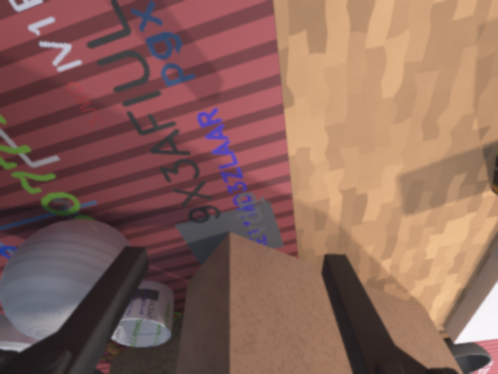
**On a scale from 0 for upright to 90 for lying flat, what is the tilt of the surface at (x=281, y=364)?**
roughly 0°

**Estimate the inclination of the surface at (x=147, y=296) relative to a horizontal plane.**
roughly 84°

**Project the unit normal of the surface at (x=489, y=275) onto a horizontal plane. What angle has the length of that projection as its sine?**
roughly 90°

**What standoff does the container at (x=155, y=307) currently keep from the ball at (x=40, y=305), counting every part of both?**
roughly 2.2 centimeters

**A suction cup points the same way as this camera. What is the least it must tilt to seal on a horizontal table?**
roughly 38°

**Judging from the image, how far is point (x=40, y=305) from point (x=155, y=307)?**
roughly 9.1 centimeters

